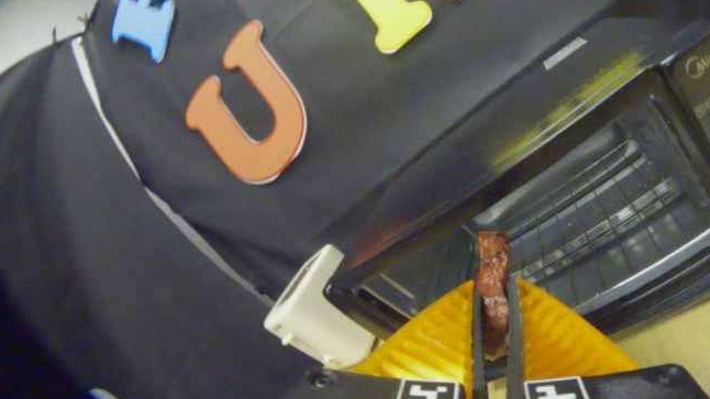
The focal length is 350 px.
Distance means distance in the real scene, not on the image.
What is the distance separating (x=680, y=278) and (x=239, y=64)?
0.815 metres

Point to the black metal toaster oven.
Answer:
(620, 181)

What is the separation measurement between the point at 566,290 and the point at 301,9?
67.3 centimetres

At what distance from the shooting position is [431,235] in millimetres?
205

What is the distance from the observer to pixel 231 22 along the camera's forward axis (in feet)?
2.177

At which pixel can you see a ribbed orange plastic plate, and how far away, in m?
[564,340], 0.087 m

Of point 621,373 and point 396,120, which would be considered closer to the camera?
point 621,373

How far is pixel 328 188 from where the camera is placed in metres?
0.709

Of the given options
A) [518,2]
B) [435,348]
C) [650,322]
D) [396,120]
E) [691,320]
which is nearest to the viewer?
[435,348]

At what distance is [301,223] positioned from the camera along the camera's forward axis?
772 millimetres

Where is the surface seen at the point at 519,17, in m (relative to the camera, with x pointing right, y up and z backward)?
(0.237, 0.328, -0.438)

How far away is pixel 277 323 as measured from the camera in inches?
20.45

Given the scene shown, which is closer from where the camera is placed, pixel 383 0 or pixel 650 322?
pixel 650 322

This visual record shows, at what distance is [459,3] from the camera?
470mm

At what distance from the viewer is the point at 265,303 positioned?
1030 millimetres

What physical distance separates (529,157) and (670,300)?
0.556 ft

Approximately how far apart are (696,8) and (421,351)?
0.684m

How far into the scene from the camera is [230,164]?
2.594 ft

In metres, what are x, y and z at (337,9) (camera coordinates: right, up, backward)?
(-0.062, 0.382, -0.562)
